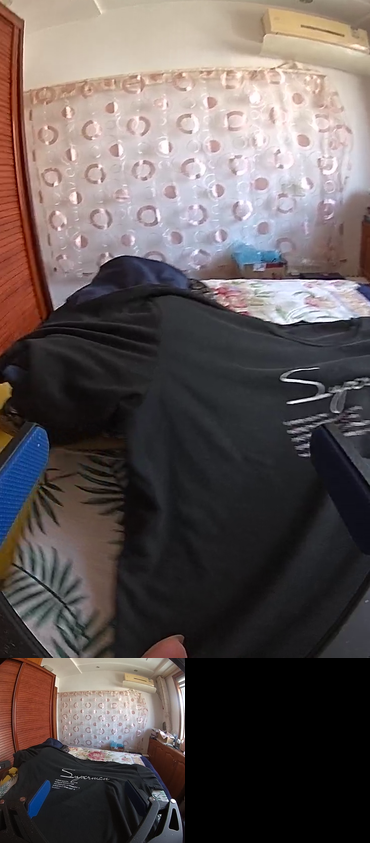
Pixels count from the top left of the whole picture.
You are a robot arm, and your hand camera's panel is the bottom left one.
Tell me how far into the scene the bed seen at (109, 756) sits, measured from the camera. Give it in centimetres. The depth is 125.7 cm.
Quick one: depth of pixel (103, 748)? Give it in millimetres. Approximately 2174 mm.
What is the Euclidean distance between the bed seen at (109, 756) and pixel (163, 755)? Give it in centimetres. Looks like 105.2 cm.
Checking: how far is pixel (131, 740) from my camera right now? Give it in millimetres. Depth: 1957 mm.
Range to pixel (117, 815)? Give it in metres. That's 0.178 m.
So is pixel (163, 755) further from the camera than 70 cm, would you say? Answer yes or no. yes
